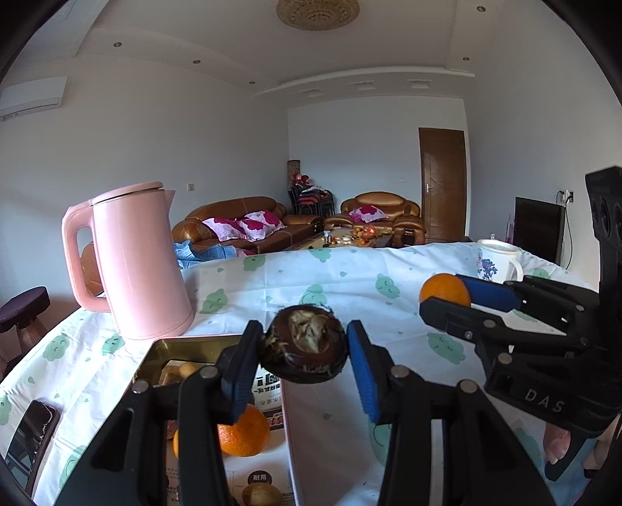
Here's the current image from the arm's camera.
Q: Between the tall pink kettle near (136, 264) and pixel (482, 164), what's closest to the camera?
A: the tall pink kettle near (136, 264)
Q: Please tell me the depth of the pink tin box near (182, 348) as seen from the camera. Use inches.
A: 9.6 in
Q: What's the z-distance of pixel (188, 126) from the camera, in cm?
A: 238.9 cm
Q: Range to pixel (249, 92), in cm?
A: 323.5 cm
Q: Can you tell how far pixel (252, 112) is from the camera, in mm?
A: 3405 mm
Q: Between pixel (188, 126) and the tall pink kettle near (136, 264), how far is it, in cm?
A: 303.9 cm
